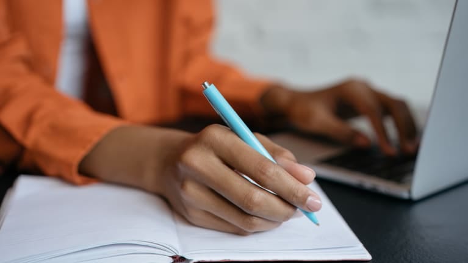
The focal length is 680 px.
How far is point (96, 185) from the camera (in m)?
0.600
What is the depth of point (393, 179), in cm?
61.8
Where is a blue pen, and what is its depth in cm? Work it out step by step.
Pixel: (240, 130)
Endpoints: (203, 82), (315, 224)
Size in the image = sqrt((315 - 203)**2 + (224 - 82)**2) = 181 px
True size ~ 13.2 cm
Depth = focal length * true size / size in the image = 680 * 13.2 / 181 = 49.6 cm
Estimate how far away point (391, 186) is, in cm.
60.2
